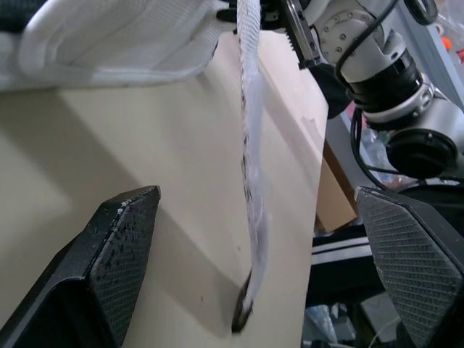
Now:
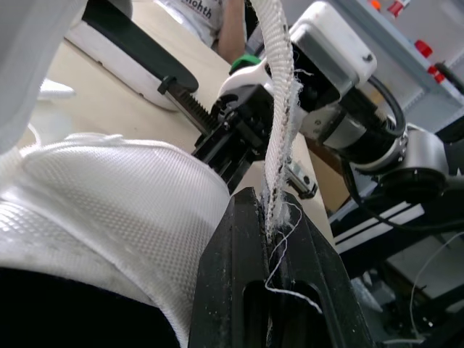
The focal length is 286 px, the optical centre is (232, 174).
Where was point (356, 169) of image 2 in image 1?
[366, 120]
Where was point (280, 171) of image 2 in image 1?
moved
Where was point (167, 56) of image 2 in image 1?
out of view
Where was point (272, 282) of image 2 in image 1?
on the gripper
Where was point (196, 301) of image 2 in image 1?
on the gripper
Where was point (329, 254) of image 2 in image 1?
on the gripper
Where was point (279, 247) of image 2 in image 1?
on the gripper
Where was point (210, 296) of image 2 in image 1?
on the gripper
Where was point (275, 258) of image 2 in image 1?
on the gripper
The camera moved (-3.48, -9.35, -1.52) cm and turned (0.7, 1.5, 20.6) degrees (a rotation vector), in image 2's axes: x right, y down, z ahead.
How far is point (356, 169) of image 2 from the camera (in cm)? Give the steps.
Same point in image 1: (366, 120)
Lens distortion: small
With the camera's turn undone = (366, 120) rotated by (-0.7, -1.5, -20.6) degrees = (330, 82)
Parallax in y = 82 - 169 = -87 px
Pixels from centre = 82 - 174 = -92 px
Depth = (focal length * move down - pixels from centre * move ahead) / parallax = (286 * (-9.35) - (-92) * (-1.52)) / (-87) = (-2674.1 - 139.84) / (-87) = -2813.94 / (-87) = 32.3 cm
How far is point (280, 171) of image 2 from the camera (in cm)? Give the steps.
Same point in image 1: it moved, so can't triangulate
Depth by eye: about 7.2 cm
